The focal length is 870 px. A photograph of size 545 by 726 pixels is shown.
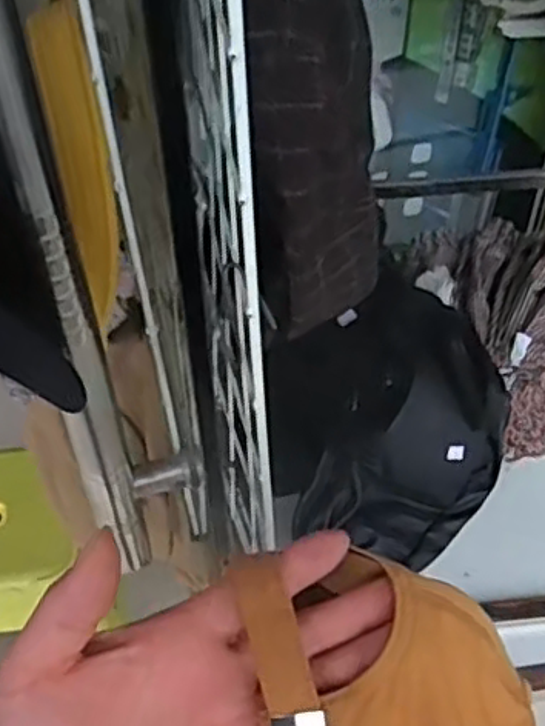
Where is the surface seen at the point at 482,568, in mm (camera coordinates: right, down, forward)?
(211, 207, 841)

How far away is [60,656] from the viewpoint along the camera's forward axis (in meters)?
0.279

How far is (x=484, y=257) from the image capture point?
106.1 centimetres

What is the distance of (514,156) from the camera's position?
1465 millimetres

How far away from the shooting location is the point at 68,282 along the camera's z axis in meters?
0.482

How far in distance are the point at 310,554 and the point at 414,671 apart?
0.195ft

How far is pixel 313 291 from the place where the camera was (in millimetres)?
458

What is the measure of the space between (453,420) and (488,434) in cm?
6.0

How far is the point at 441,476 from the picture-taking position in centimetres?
84.2

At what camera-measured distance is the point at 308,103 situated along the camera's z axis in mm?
394

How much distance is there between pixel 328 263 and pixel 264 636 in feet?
0.698

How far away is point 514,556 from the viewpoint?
33.79 inches

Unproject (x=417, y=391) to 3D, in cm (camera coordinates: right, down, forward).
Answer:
(13.5, 3.0, 80.3)

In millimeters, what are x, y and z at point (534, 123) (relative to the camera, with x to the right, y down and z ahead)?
(415, -365, 1430)

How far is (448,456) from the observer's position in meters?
0.840
